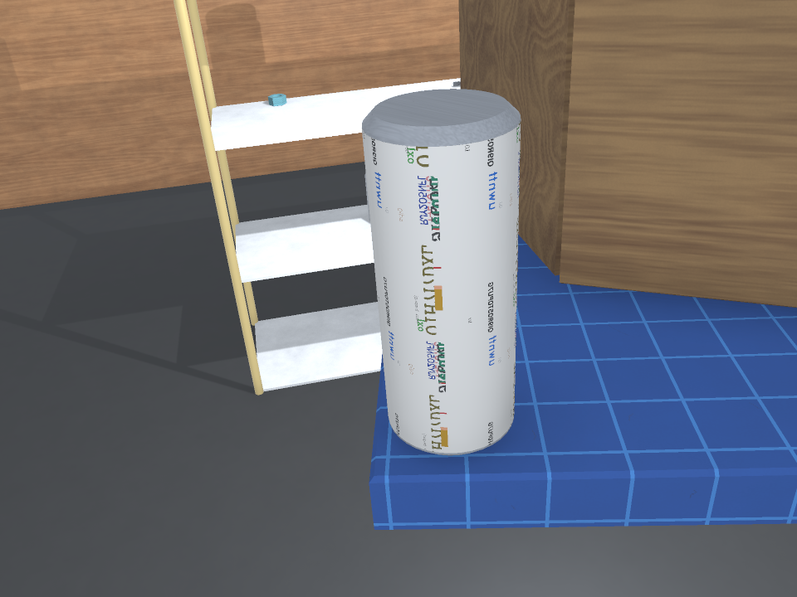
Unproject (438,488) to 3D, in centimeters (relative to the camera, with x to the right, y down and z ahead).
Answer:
(1.6, 7.4, 27.7)

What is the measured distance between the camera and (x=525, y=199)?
0.433 metres

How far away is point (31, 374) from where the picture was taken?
1643 millimetres

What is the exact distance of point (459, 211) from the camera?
0.227 metres

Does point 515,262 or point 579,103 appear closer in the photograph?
point 515,262

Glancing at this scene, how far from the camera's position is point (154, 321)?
181.5 centimetres

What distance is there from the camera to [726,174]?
0.336 meters

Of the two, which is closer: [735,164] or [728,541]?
[735,164]

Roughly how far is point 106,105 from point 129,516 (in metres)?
1.706

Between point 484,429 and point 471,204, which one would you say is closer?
point 471,204

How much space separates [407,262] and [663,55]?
0.170 m

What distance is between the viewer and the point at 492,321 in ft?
0.832

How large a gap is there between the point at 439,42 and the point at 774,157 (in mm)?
2438

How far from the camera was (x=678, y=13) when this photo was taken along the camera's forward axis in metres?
0.309

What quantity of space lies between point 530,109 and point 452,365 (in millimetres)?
201

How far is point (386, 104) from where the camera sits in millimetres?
244

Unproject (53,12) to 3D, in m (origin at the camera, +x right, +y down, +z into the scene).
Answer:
(-1.115, -0.927, 2.303)
